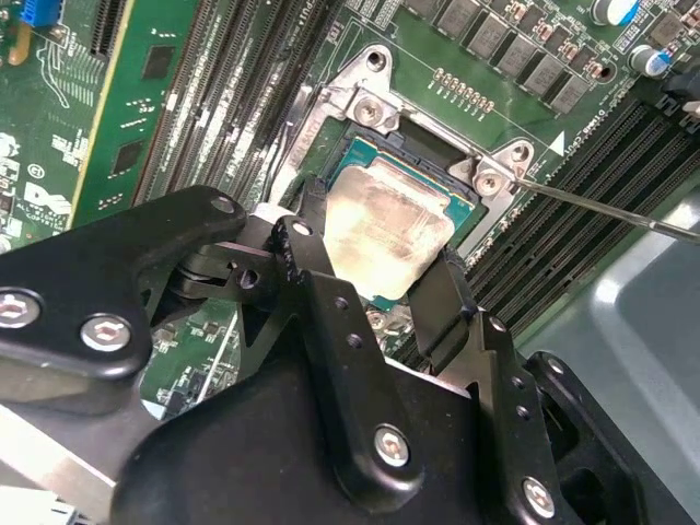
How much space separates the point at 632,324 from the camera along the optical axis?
0.155 meters

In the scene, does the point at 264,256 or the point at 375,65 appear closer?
the point at 264,256

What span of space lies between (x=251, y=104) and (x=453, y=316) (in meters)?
0.088

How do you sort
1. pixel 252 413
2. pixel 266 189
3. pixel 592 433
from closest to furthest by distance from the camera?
pixel 252 413 → pixel 592 433 → pixel 266 189

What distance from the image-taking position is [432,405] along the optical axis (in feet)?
0.276

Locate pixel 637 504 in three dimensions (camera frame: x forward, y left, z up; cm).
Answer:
(8.1, -5.5, -4.6)

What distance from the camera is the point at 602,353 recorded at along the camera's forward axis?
0.159 metres

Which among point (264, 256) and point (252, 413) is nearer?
point (252, 413)

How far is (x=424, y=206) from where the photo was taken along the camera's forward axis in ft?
0.452

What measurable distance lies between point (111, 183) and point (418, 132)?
9.4 centimetres

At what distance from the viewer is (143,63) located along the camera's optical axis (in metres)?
0.106

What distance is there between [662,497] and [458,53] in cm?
11.8

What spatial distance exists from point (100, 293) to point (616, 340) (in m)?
0.165

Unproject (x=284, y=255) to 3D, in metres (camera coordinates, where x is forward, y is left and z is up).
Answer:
(0.103, 0.015, 0.001)

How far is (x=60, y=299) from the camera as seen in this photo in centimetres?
6.1

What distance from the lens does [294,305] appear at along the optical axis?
0.293 feet

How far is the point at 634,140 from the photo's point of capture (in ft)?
0.450

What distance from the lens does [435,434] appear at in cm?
7.7

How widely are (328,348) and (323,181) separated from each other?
0.081 m

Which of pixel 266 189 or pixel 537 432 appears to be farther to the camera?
pixel 266 189

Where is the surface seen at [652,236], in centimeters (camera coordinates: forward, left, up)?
(16.0, -11.3, 0.9)

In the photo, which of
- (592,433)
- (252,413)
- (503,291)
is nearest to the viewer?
(252,413)

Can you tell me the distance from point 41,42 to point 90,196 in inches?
1.92
